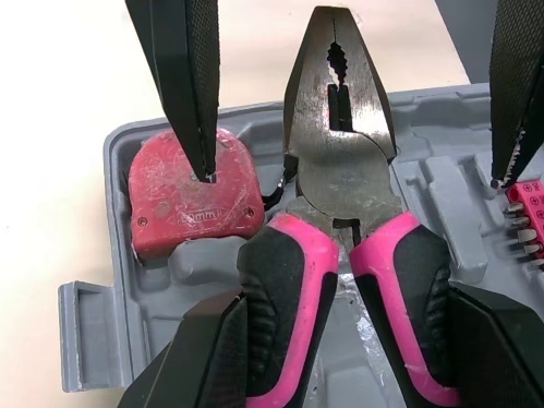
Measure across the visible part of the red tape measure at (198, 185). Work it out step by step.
Physical size ≈ 5.8 cm
Endpoints: (130, 201), (256, 173)
Size in pixels = √((256 − 130)² + (201 − 173)²) = 129 px
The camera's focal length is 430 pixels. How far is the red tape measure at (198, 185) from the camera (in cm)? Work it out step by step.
Distance = focal length × physical size / size in pixels = 430 × 5.8 / 129 = 19.3 cm
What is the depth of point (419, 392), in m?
0.084
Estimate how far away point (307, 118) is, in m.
0.111
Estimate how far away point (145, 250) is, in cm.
18.4
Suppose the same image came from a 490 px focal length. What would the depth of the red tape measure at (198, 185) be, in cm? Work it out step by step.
Distance = focal length × physical size / size in pixels = 490 × 5.8 / 129 = 22.0 cm
